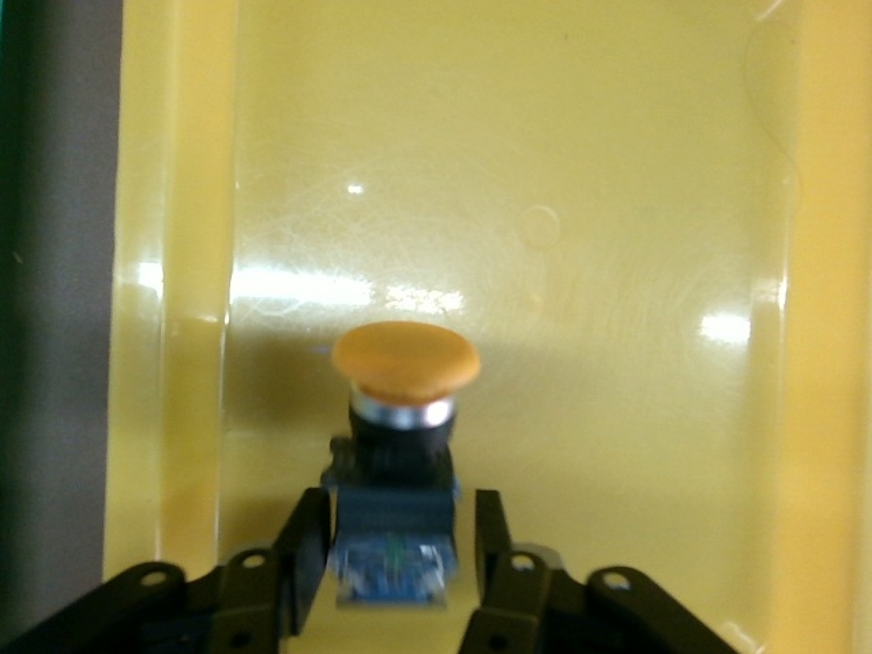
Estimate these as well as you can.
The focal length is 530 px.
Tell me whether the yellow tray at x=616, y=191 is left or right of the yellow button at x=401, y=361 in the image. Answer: right
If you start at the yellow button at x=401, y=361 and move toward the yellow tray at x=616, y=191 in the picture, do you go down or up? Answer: up
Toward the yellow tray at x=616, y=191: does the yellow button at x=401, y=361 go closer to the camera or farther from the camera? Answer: farther
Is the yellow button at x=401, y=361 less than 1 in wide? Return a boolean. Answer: false
